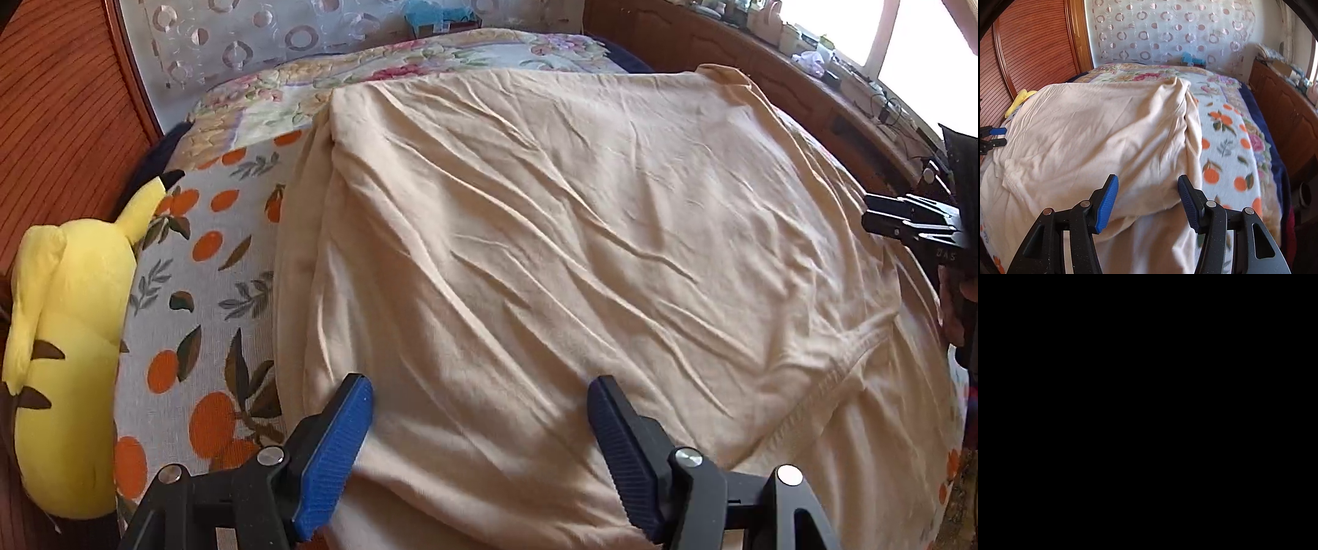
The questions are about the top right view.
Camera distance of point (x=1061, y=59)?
33.5 inches

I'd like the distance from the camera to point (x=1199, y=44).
51.6 inches

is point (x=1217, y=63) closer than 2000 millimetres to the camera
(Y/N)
Y

